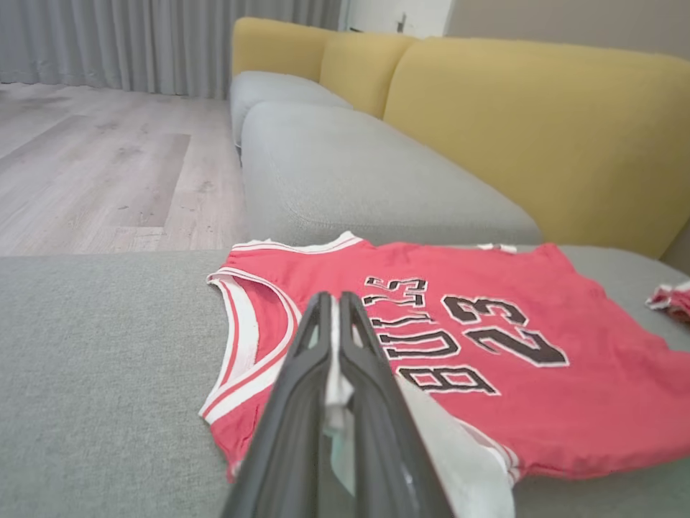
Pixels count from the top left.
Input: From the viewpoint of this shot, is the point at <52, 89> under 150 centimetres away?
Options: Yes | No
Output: No
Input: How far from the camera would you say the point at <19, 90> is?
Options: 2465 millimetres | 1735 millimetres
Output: 2465 millimetres
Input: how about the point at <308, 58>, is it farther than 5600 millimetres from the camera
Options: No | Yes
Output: No
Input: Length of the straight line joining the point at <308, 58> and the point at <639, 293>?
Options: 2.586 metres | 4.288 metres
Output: 2.586 metres
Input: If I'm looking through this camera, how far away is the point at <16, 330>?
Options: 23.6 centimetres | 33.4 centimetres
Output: 23.6 centimetres
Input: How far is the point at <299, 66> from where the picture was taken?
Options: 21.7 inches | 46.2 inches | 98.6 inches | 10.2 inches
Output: 98.6 inches
